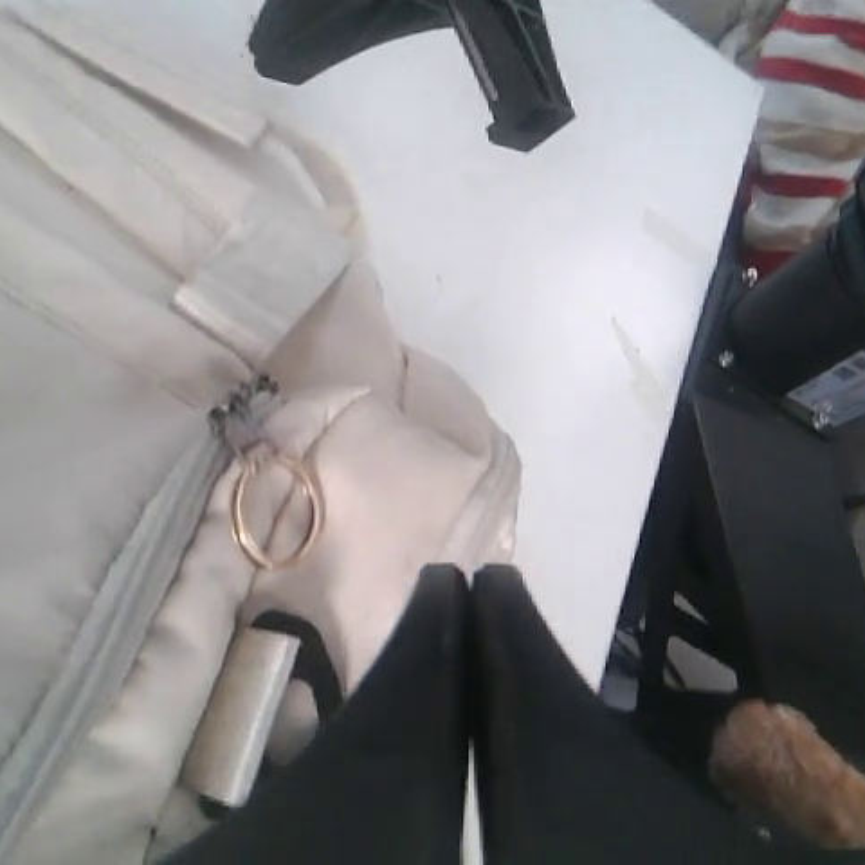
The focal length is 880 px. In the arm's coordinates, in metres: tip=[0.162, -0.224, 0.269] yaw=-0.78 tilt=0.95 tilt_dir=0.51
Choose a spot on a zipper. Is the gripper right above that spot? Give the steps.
Zipper: pixel (112, 631)
Going straight down, the gripper lands at: (207, 814)
Offset right in the image ~ -0.044 m
Offset up in the image ~ 0.022 m
Image right, in the arm's axes = (cos(yaw), sin(yaw)) = (cos(-0.78), sin(-0.78)) = (0.711, -0.703)
Image up, in the arm's axes = (-sin(yaw), cos(yaw)) = (0.703, 0.711)
Move = offset right * image right + offset up * image up = -0.044 * (0.711, -0.703) + 0.022 * (0.703, 0.711) = (-0.016, 0.047) m
Target = tip + move = (0.162, -0.224) + (-0.016, 0.047) = (0.146, -0.177) m
Distance to move = sqrt((-0.016)**2 + 0.047**2) = 0.050 m
Lined up (within 0.02 m)? 0.050 >= 0.02, so no
